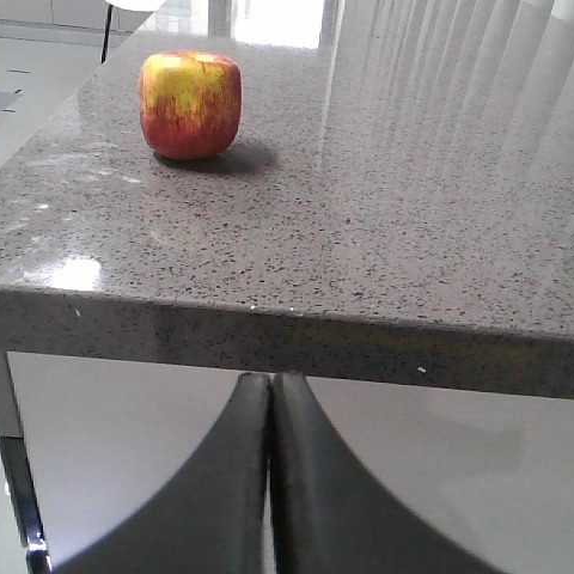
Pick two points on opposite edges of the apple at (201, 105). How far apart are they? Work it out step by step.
Physical size ≈ 6.4 cm
Edges: (140, 105), (240, 105)
Apparent size = 240 − 140 = 100 px
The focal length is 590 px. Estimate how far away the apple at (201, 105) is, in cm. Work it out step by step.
Distance from the camera = focal length × physical size / apparent size = 590 × 6.4 / 100 = 37.8 cm
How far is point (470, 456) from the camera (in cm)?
32.8
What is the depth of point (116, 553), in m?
0.06
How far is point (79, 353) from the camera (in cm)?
28.7
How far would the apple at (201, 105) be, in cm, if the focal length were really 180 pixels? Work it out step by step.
Distance from the camera = focal length × physical size / apparent size = 180 × 6.4 / 100 = 11.5 cm
